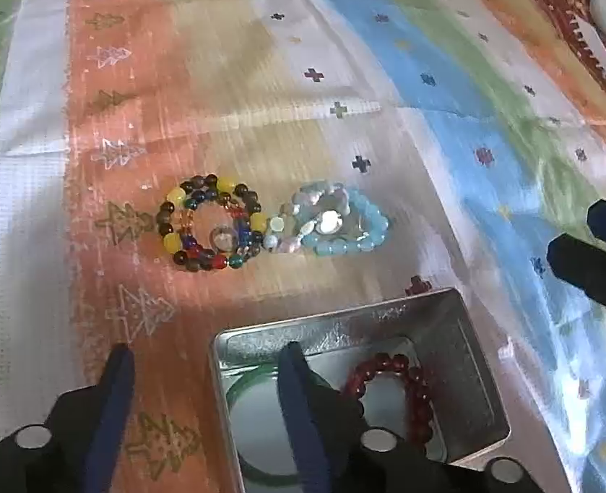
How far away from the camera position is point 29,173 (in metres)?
0.28

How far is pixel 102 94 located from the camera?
1.135 feet

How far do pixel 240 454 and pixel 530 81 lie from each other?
1.936 ft

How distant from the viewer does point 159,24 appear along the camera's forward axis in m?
0.42

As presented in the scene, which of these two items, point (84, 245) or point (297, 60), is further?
point (297, 60)

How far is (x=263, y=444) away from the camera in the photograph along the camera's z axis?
0.23 meters

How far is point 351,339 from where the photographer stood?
0.846 feet

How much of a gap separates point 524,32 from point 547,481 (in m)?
0.69

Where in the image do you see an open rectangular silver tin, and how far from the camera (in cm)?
(483, 386), 22.1 cm

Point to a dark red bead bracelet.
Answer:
[412,383]

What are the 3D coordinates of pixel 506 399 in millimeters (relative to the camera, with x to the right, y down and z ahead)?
(145, 102, 272)

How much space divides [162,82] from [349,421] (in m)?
0.36

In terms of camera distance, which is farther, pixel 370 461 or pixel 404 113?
pixel 404 113

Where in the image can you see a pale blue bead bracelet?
(373, 225)

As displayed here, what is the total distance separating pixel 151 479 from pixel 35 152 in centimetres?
25.7

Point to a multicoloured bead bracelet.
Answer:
[212, 223]

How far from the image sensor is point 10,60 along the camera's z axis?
344 mm

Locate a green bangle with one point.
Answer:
(253, 472)

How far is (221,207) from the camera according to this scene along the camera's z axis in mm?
315

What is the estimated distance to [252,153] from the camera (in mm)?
346

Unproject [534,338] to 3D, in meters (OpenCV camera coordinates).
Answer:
(0.184, 0.069, 0.308)

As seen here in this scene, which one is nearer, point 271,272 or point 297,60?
point 271,272
